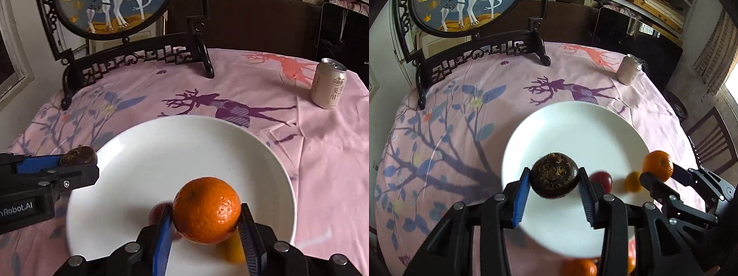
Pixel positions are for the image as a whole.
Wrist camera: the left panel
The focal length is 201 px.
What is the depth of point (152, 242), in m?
0.08
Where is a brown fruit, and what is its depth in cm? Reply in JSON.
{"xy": [79, 155], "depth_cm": 16.2}
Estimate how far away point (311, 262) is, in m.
0.07
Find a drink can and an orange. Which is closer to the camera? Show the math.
Drink can: pixel (329, 83), depth ≈ 29.8 cm
Orange: pixel (207, 210), depth ≈ 10.2 cm
Depths: 10.2 < 29.8
Closer: orange
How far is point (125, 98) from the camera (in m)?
0.38
